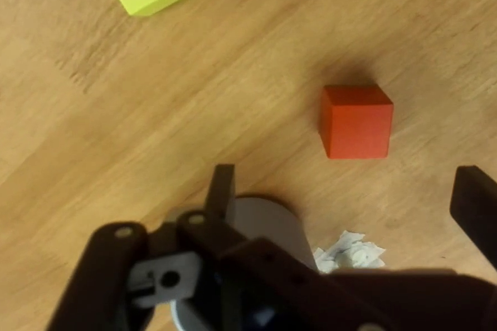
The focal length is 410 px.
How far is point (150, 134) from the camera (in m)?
0.243
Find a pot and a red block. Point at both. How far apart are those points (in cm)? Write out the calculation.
Pot: pixel (271, 225), depth ≈ 23.1 cm
Red block: pixel (360, 130), depth ≈ 21.5 cm
Gap across the image ≈ 7.1 cm
Depth gap = 23.1 - 21.5 = 1.6 cm
Total distance = sqrt(gap across the image^2 + depth gap^2) = sqrt(7.1^2 + 1.6^2) = 7.3 cm
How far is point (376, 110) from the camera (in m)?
0.210
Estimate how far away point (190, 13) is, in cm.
21.4
